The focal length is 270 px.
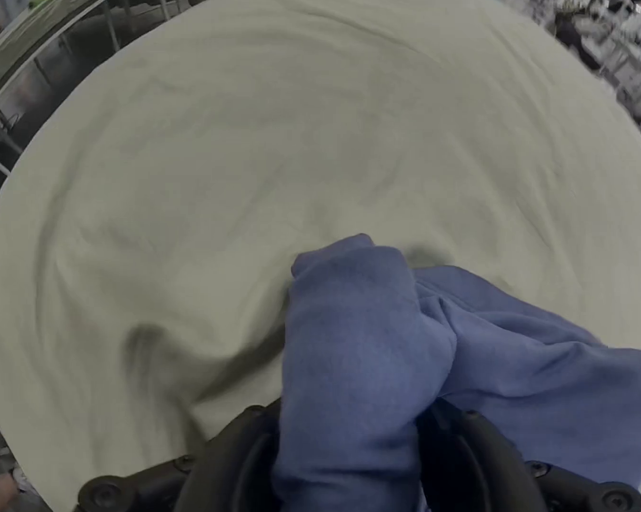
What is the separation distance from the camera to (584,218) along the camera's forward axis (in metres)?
0.14

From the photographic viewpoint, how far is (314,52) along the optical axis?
15.4 cm

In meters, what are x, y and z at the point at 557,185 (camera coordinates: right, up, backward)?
(0.180, 0.062, -0.151)

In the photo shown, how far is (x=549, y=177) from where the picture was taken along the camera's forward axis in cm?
15.2

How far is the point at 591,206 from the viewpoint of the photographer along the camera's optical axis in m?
0.15

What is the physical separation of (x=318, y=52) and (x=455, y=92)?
0.10 metres

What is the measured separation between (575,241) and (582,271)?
24mm

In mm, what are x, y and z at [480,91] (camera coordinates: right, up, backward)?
(124, 141, -171)

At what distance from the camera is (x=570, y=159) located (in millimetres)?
164

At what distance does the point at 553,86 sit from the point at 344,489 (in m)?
0.44

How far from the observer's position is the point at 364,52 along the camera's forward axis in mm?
160

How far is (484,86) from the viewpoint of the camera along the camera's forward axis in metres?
0.17

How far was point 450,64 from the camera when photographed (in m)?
0.17

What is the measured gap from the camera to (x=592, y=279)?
0.13m

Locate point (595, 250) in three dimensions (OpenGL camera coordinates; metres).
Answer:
(0.214, 0.011, -0.136)
